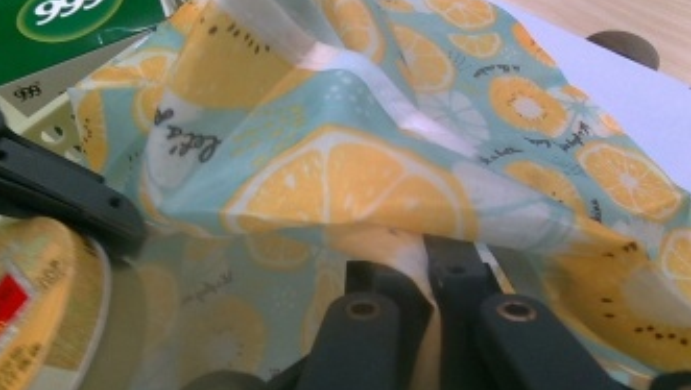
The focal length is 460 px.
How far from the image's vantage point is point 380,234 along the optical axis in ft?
0.293

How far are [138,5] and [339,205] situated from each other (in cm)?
19.2

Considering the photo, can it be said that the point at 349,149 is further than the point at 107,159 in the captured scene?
No

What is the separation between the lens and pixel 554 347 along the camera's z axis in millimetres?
59

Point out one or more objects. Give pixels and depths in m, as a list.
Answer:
- tin [1, 313]: 0.107 m

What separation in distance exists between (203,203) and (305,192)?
27mm

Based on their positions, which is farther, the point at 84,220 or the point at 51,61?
the point at 51,61

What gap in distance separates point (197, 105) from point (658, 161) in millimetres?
232

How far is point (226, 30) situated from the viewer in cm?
10.5

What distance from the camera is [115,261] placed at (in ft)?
0.343

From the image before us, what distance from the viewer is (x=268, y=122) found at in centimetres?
10.6

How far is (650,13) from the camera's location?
0.303m

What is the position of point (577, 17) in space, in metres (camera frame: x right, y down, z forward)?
(0.162, -0.124, 0.311)

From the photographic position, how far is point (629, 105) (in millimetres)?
248

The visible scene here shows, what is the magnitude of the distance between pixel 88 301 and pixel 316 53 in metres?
0.077

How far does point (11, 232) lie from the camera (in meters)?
0.124

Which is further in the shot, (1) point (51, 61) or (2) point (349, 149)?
(1) point (51, 61)

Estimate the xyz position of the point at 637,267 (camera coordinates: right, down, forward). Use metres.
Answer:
(0.064, 0.016, 0.094)
